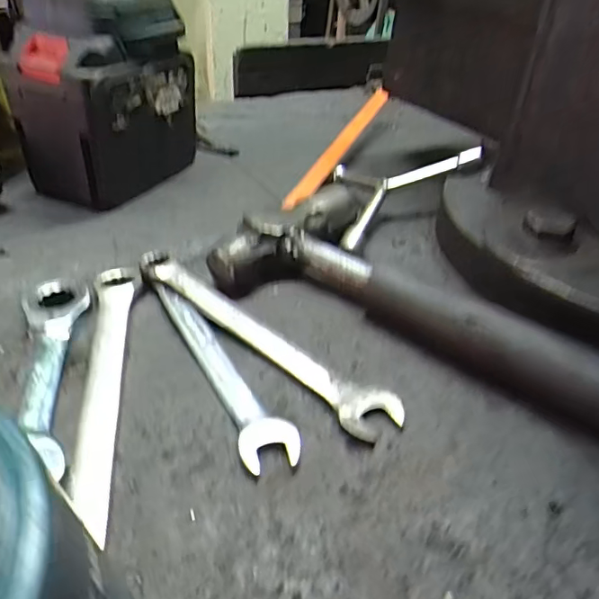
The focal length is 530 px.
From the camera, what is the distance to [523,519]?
7.20 inches

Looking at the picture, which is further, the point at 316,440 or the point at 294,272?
the point at 294,272

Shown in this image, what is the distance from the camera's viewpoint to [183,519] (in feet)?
0.607

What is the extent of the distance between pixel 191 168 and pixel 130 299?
0.601ft

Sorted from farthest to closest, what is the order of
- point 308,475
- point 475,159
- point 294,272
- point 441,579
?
point 475,159 → point 294,272 → point 308,475 → point 441,579

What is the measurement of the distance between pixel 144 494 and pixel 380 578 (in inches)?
3.47

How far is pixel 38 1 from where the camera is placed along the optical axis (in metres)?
0.315

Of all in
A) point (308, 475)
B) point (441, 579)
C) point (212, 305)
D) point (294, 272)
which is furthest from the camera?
point (294, 272)

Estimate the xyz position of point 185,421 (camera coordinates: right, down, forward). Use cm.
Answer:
(-4.7, 5.0, 21.8)

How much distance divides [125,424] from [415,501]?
11.8cm

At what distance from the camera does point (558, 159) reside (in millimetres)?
283

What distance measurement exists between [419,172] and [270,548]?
270 millimetres

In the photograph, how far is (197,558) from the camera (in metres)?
0.175

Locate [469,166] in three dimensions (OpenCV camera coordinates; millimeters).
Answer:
(114, -89, 354)

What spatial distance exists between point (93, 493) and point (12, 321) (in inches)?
4.69

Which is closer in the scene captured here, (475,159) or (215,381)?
(215,381)

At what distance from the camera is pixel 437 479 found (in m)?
0.196

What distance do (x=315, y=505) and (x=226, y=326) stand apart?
0.335 feet

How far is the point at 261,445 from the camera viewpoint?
20.3 centimetres

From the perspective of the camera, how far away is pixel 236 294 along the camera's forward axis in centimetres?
28.4

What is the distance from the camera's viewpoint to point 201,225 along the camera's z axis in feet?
1.136

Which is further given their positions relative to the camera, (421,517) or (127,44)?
(127,44)

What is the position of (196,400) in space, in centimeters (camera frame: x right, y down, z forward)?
(-4.4, 4.3, 22.6)
